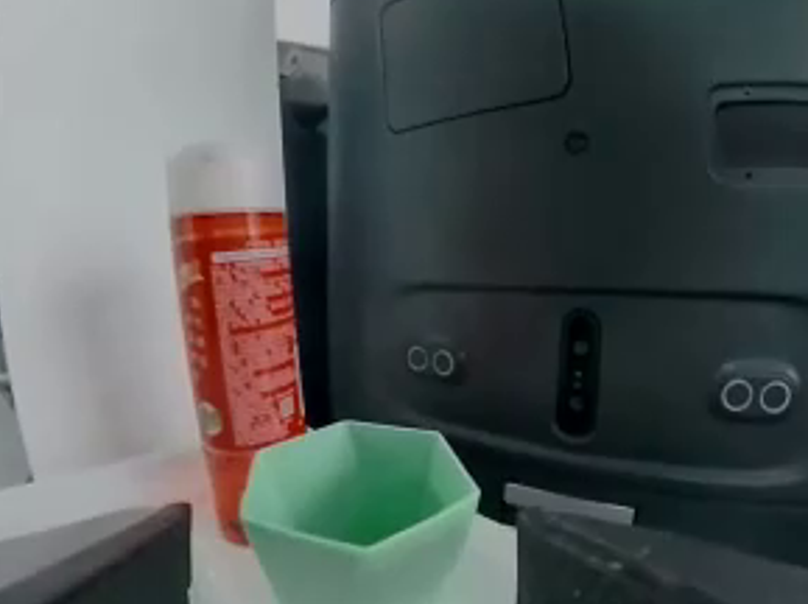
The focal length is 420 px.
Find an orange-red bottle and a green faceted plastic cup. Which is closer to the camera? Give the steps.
Orange-red bottle: pixel (227, 230), depth ≈ 18.2 cm
Green faceted plastic cup: pixel (359, 518), depth ≈ 10.8 cm
Compare the depths: 10.8 < 18.2
Closer: green faceted plastic cup
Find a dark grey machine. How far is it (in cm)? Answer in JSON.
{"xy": [619, 244], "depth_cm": 23.9}
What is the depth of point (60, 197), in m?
0.260
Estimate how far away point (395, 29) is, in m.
0.325
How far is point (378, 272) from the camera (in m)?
0.370
